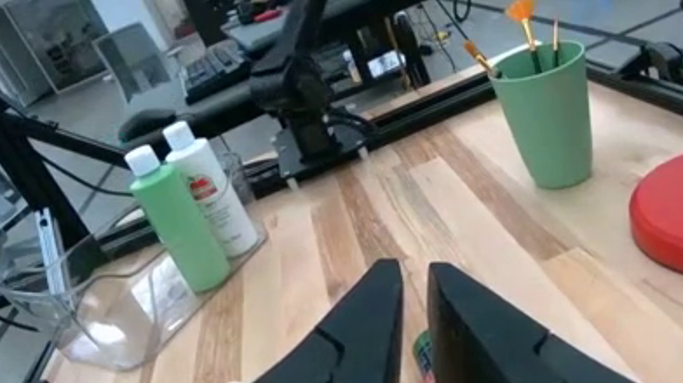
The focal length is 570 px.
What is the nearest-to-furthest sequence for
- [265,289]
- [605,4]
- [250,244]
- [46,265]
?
[265,289], [250,244], [46,265], [605,4]

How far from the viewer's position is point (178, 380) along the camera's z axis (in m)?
0.509

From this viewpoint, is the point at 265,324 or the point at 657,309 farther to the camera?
the point at 265,324

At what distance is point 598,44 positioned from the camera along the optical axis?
3.099 meters

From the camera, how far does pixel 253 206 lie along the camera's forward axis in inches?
27.50

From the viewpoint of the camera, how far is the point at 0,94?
2.404ft

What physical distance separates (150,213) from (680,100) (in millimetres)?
559

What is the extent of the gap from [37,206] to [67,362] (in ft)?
0.846

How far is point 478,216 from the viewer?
1.813 feet

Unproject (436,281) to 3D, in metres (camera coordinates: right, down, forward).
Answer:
(0.016, 0.015, 0.093)

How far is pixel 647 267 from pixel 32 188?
0.733m

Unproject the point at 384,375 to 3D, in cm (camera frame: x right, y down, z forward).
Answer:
(0.5, 2.1, 6.6)

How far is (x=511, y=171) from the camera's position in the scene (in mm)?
603

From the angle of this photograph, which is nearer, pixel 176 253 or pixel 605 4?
pixel 176 253

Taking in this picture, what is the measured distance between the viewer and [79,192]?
2.947ft

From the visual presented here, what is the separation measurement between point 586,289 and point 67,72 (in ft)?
17.642

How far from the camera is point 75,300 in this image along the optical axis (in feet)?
2.420

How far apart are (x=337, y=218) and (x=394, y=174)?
99mm

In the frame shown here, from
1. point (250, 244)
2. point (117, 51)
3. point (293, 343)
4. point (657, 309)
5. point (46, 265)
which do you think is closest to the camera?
point (657, 309)

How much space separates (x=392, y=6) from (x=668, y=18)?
8.435ft

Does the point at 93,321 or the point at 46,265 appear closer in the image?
the point at 93,321

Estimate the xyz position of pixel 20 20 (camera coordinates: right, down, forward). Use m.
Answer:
(-2.638, -1.412, 4.723)

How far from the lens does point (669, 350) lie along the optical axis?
1.112 feet
